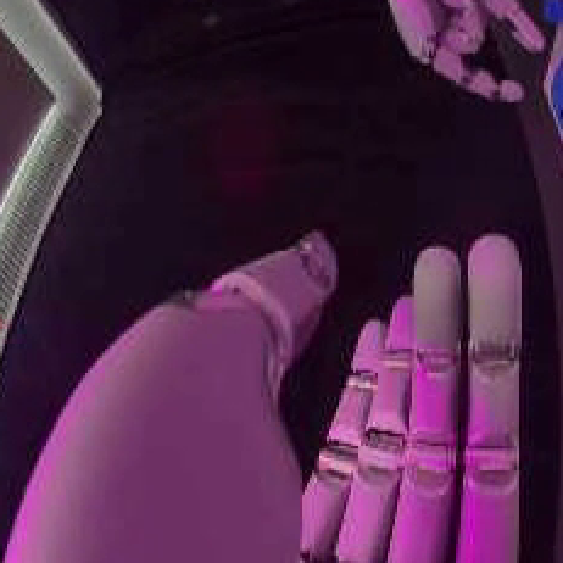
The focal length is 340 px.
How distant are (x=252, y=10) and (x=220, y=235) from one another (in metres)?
0.872

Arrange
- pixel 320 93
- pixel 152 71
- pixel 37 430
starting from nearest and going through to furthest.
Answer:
pixel 37 430, pixel 320 93, pixel 152 71

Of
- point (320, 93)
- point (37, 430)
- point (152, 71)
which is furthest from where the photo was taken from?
point (152, 71)

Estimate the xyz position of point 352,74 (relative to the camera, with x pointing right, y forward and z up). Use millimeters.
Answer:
(217, 961, 520)

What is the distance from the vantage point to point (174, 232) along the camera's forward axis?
872 mm

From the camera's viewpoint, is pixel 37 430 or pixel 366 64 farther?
pixel 366 64

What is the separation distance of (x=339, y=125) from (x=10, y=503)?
1.273 meters

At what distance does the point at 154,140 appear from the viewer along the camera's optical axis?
3.689 ft

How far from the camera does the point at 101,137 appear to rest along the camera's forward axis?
1.301m

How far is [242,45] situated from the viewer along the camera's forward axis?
1.246 metres

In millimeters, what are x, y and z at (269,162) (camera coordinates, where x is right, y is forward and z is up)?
(-31, 882, 260)

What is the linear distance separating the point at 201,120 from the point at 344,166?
0.551 m

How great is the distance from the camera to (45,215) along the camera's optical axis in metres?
1.140

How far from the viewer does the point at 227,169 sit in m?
0.919

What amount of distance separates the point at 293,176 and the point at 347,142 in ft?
0.515

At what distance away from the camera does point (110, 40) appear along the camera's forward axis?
52.06 inches

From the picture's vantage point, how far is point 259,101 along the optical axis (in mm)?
1025

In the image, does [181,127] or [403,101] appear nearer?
[403,101]

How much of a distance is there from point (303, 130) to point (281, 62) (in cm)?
35.3

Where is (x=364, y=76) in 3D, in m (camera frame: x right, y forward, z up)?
(0.249, 0.940, 0.505)

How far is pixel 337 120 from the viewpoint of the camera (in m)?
0.881

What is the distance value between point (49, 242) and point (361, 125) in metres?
1.131

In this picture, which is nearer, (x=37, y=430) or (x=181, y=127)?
(x=37, y=430)
